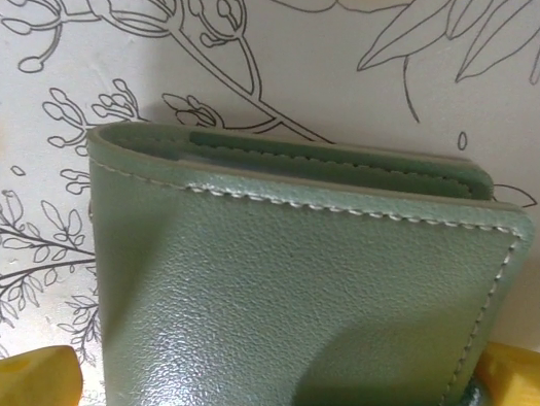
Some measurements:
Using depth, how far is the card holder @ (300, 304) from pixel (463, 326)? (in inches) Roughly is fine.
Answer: 1 in
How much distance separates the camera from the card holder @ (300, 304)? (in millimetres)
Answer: 66 mm
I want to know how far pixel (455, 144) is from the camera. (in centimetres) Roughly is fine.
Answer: 8 cm
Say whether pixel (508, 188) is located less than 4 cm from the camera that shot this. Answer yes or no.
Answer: no
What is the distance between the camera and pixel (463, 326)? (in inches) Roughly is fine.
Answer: 3 in
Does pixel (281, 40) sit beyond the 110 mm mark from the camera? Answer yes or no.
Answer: no
